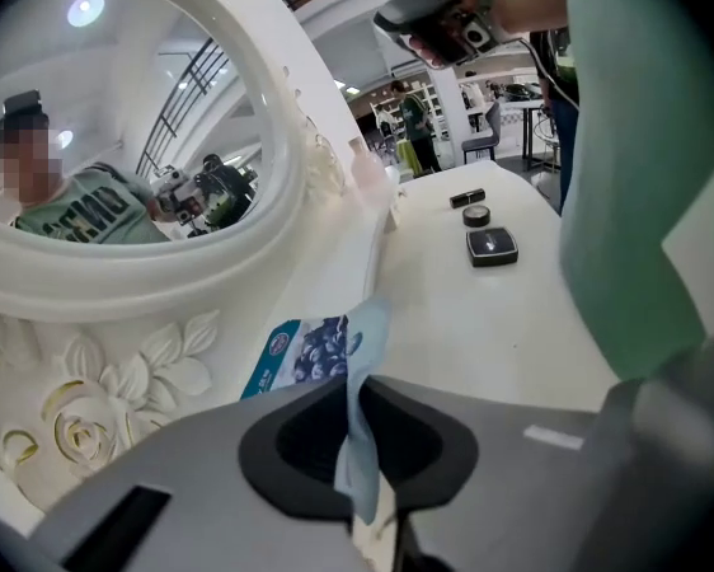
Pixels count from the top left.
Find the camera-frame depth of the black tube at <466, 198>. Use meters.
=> 0.350m
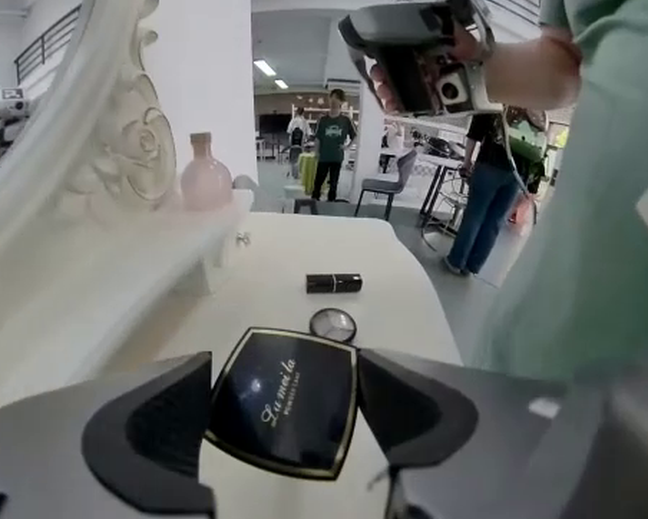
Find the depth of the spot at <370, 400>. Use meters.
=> 0.088m
